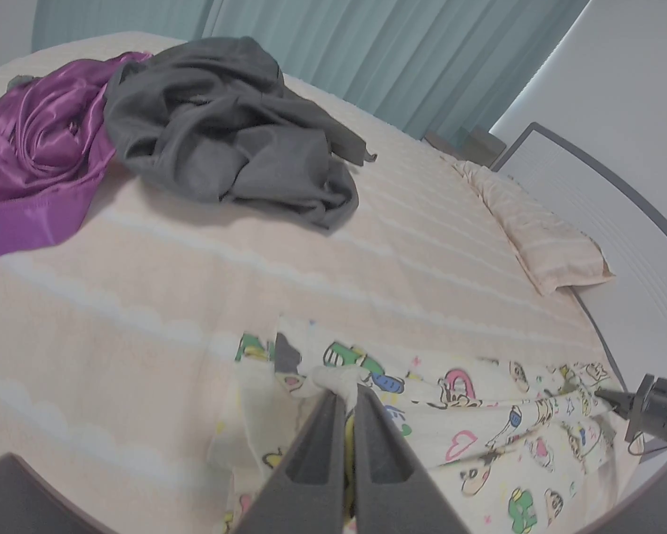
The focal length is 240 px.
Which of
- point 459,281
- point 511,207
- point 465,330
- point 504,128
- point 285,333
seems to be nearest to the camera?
point 285,333

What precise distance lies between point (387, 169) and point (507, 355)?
1.405 ft

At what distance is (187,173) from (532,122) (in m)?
1.604

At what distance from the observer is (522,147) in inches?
38.78

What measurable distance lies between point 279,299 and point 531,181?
1.295 metres

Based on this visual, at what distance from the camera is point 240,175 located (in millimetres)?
192

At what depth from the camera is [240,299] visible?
171mm

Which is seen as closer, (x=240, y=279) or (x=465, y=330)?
(x=240, y=279)

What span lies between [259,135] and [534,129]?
1.463m

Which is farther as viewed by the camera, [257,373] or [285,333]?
[285,333]

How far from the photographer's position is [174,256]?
6.61 inches

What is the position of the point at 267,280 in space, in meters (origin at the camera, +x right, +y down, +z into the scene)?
(-0.053, 0.011, 0.192)

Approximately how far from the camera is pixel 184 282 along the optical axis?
160 millimetres

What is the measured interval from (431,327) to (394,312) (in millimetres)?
47

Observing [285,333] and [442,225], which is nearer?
[285,333]

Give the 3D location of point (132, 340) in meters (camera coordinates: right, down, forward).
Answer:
(-0.121, 0.044, 0.120)

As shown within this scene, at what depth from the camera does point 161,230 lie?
0.176 m

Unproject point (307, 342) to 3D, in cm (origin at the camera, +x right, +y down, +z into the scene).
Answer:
(-1.8, 5.1, 16.0)

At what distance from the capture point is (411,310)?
24.3cm

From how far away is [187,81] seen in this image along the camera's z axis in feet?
0.551

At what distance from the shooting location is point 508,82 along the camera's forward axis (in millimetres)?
1042

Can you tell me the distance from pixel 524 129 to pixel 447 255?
1315 mm

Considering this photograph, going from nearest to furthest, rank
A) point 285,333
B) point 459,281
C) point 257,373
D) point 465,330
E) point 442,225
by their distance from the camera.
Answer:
point 257,373, point 285,333, point 465,330, point 459,281, point 442,225
